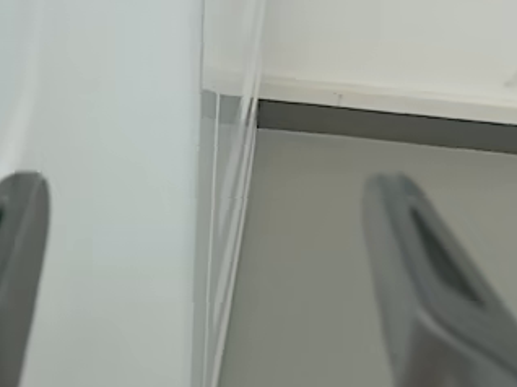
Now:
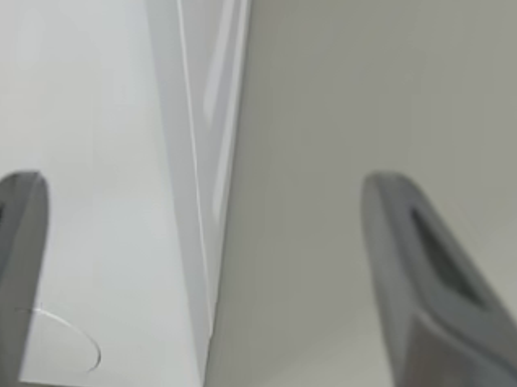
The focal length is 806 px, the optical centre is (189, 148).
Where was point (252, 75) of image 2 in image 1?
[247, 273]
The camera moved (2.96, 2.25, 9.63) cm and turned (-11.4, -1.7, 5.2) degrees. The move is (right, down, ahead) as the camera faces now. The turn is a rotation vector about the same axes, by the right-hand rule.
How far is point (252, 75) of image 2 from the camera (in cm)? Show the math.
Match in image 1: (247, 273)
Lens distortion: small
With the camera's turn undone = (247, 273) rotated by (11.4, 1.7, -5.2) degrees = (274, 105)
Disparity in y = 105 - 75 = 30 px
Pixels from centre = 105 - 148 = -43 px
Depth = (focal length * move down - pixels from centre * move ahead) / disparity = (806 * 2.25 - (-43) * 9.63) / 30 = (1813.5 - (-414.09)) / 30 = 2227.59 / 30 = 74.3 cm
